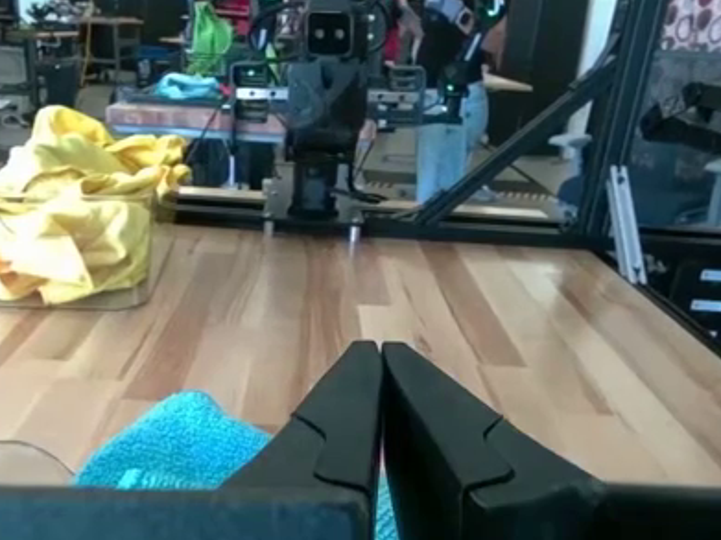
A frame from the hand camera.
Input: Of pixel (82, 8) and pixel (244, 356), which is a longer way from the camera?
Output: Pixel (82, 8).
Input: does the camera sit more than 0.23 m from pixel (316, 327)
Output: Yes.
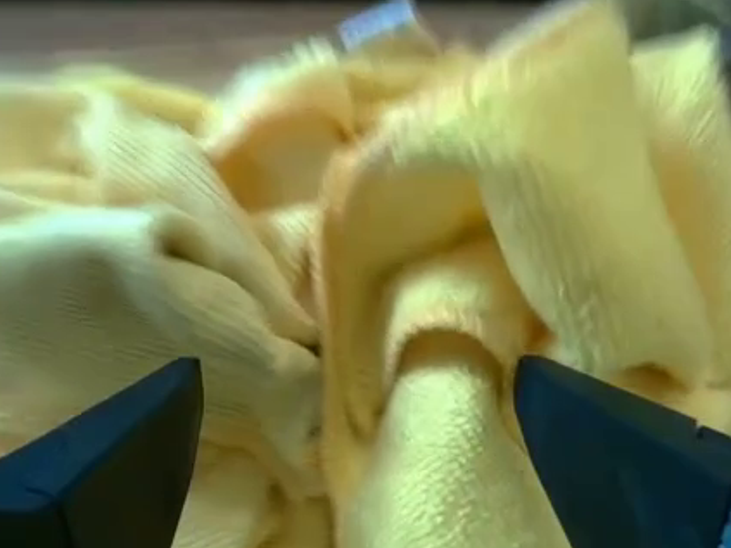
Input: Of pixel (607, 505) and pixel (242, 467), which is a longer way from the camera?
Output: Pixel (242, 467).
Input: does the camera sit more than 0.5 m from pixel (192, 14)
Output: No.
